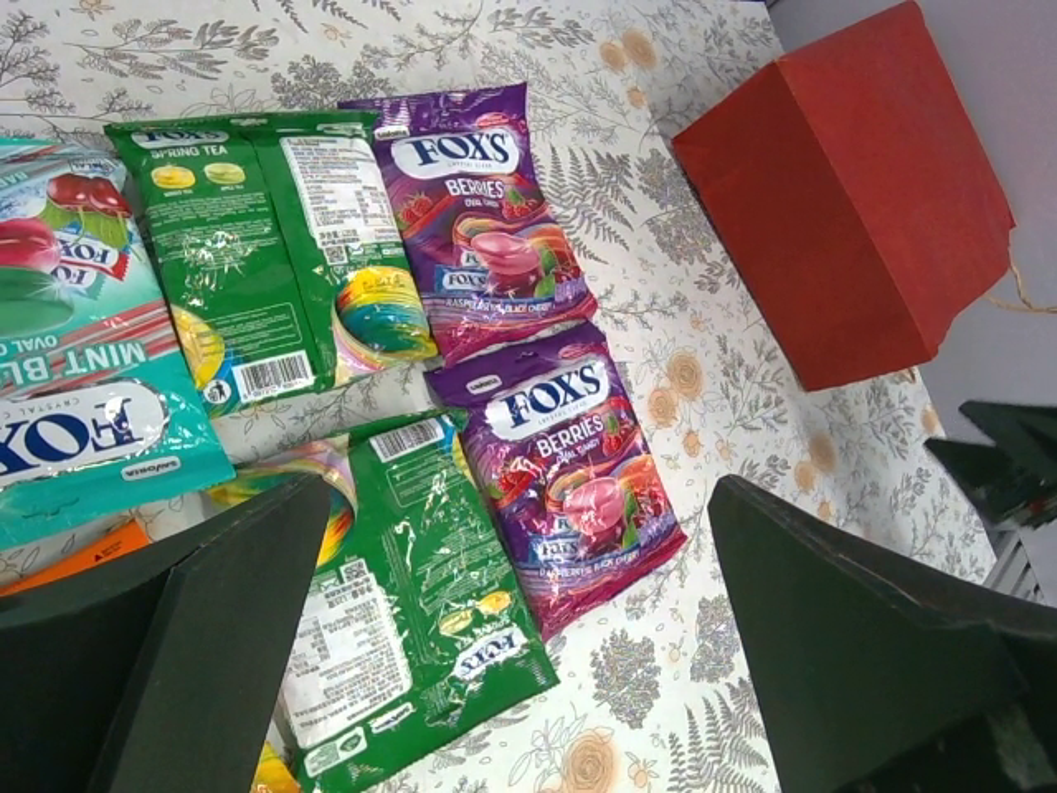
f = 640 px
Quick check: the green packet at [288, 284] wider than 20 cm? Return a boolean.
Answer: false
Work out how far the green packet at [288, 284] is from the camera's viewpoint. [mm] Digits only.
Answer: 326
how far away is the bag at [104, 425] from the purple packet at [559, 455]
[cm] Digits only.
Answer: 23.8
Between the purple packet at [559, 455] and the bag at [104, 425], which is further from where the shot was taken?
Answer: purple packet
